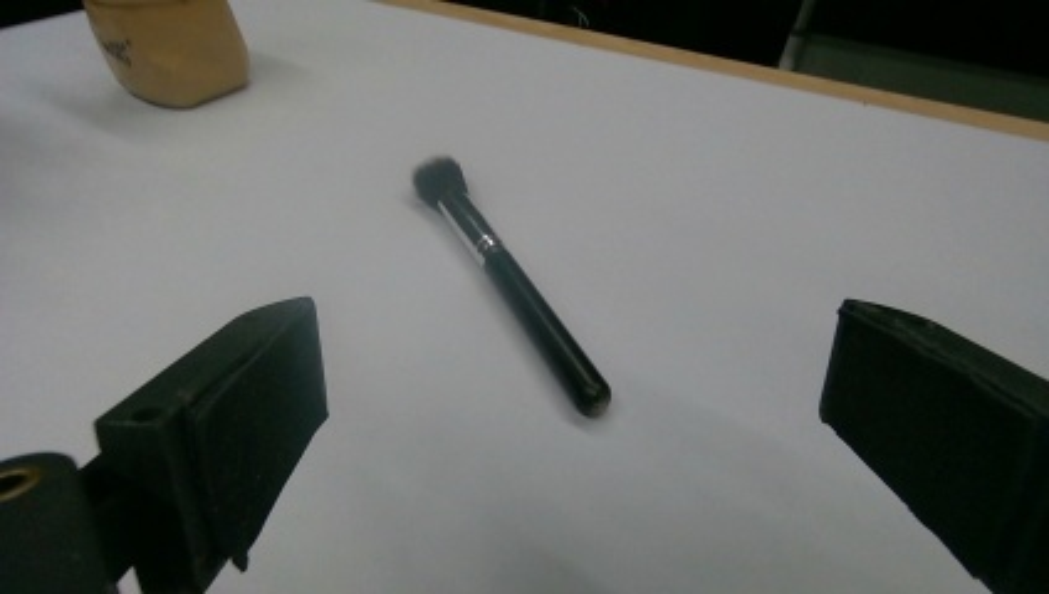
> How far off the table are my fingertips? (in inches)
2.1 inches
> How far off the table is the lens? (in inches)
5.4 inches
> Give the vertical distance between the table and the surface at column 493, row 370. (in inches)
0.0 inches
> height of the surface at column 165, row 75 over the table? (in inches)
0.8 inches
